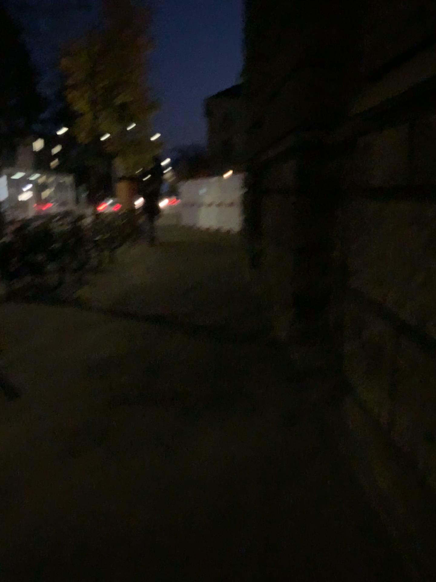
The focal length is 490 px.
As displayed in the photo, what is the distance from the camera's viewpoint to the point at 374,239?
224 centimetres

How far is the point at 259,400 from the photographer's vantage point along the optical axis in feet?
10.4

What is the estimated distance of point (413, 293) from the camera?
185 centimetres

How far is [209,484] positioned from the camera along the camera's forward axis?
2.27 metres

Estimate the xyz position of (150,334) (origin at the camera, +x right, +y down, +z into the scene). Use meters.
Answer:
(-0.65, 0.48, 4.69)

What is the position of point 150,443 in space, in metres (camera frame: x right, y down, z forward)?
(-0.37, 0.86, 2.65)

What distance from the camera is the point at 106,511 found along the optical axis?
2090 millimetres

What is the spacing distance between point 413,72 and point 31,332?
13.8ft

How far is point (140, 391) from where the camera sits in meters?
3.36

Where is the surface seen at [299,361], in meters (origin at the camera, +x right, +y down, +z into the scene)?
(0.64, 0.59, 3.77)

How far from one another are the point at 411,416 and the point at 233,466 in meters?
0.94

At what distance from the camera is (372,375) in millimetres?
2279

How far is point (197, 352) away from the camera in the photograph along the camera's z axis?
163 inches

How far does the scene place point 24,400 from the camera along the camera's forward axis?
3248mm

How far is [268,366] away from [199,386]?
2.01ft

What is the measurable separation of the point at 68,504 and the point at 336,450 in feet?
4.37

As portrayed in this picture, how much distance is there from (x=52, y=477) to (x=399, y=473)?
5.23ft
